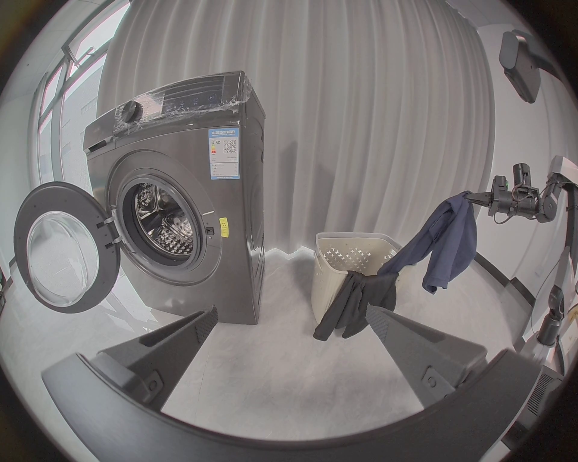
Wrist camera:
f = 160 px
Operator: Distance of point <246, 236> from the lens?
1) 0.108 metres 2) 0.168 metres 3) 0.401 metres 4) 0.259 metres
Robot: 3) 0.401 metres
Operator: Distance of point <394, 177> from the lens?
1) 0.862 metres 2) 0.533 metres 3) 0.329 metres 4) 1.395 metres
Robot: 1) 0.862 metres
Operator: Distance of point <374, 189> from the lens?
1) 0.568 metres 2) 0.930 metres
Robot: 2) 0.930 metres
